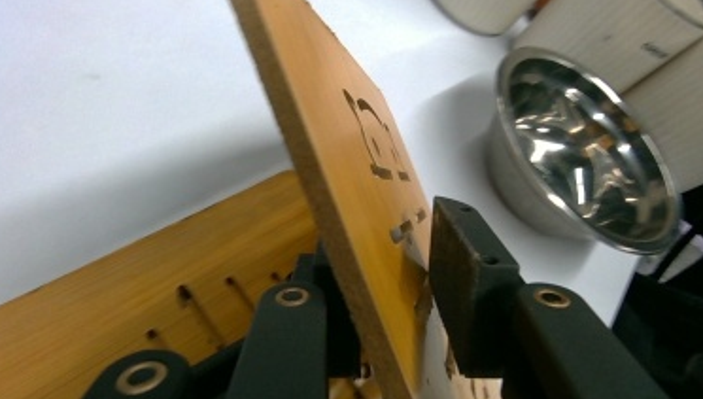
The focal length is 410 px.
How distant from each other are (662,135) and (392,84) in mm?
187

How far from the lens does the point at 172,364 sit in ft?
0.192

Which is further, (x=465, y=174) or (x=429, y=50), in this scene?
(x=429, y=50)

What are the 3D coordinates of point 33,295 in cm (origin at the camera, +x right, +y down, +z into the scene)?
(-9.6, 2.9, 12.4)

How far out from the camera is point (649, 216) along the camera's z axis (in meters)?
0.237

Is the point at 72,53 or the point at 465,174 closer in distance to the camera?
the point at 72,53

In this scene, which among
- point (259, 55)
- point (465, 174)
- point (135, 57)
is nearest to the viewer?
point (259, 55)

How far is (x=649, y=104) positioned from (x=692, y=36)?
1.79 inches

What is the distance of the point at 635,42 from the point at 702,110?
0.059 m

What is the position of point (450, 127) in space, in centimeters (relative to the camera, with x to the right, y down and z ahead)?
(6.2, -4.5, 25.5)

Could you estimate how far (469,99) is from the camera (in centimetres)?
27.7

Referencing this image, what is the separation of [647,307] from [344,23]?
1.232 feet

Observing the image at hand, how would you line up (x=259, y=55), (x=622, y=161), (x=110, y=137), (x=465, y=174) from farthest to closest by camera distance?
1. (x=622, y=161)
2. (x=465, y=174)
3. (x=110, y=137)
4. (x=259, y=55)

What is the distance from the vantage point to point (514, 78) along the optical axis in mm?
244

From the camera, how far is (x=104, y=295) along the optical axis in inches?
5.21

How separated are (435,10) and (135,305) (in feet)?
0.931

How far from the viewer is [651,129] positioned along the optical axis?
10.76 inches

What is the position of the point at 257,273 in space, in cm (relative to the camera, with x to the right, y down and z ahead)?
(-3.5, 2.8, 15.5)

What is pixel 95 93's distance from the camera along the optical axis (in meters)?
0.171

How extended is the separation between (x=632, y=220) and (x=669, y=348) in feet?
0.649

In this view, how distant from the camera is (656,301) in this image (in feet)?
1.232

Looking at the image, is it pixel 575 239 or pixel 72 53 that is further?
pixel 575 239

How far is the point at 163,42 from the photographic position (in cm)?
19.7
